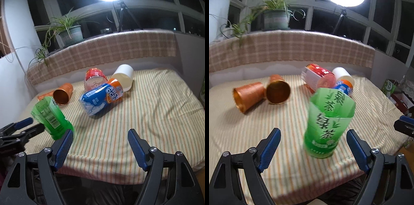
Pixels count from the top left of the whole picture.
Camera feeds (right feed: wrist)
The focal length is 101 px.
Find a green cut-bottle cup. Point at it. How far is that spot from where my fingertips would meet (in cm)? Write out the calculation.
Where the fingertips would meet: at (312, 130), depth ≈ 13.1 cm
Green cut-bottle cup: at (325, 124), depth ≈ 11.4 cm
Forward = object depth − fingertip depth = 11.4 − 13.1 = -1.7 cm
Right of the fingertips ≈ 1.5 cm
Down from the fingertips ≈ -1.1 cm
Straight-line distance = √(forward² + right² + down²) = √((-1.7)² + 1.5² + (-1.1)²) = 2.5 cm
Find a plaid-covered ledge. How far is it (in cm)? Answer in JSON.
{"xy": [287, 47], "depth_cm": 36.1}
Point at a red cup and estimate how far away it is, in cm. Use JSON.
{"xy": [319, 77], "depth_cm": 28.4}
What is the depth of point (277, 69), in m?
0.413
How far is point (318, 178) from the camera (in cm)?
14.2
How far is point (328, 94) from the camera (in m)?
0.147
